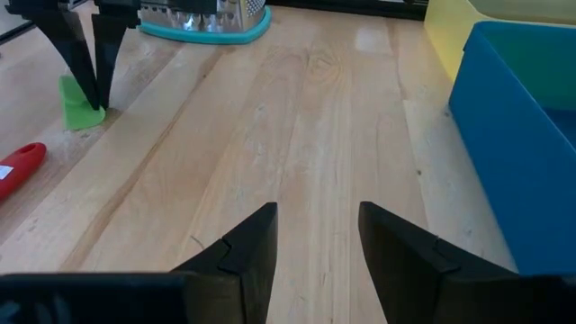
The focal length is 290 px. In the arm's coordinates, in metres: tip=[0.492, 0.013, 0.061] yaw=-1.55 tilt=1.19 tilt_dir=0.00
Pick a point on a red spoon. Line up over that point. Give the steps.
Red spoon: at (19, 166)
Spot straight below the gripper: (304, 286)
Gap right in the picture ~ -0.176 m
Gap up in the picture ~ 0.064 m
Picture right, in the arm's axes = (cos(yaw), sin(yaw)) = (cos(-1.55), sin(-1.55)) = (0.021, -1.000)
Picture up, in the arm's axes = (-sin(yaw), cos(yaw)) = (1.000, 0.021)
Move = gap right * picture right + gap up * picture up = -0.176 * (0.021, -1.000) + 0.064 * (1.000, 0.021) = (0.060, 0.177) m
New position = tip + move = (0.492, 0.013) + (0.060, 0.177) = (0.552, 0.190) m
Distance to move = sqrt(0.060**2 + 0.177**2) = 0.187 m
Lined up already (within 0.02 m)? 0.187 >= 0.02, so no
